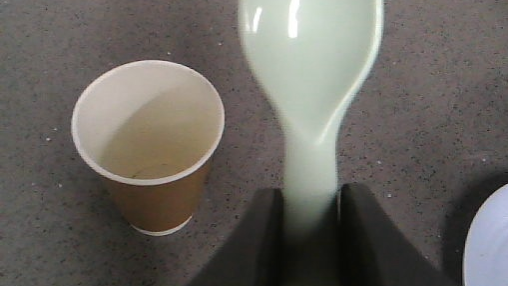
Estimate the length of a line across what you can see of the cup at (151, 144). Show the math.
Real size ≈ 8.5 cm
Edges: (103, 179), (219, 96)
Size in pixels = sqrt((219 - 103)^2 + (179 - 96)^2) = 143 px
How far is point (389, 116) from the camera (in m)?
0.50
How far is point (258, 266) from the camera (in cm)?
8.2
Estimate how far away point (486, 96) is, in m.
0.54
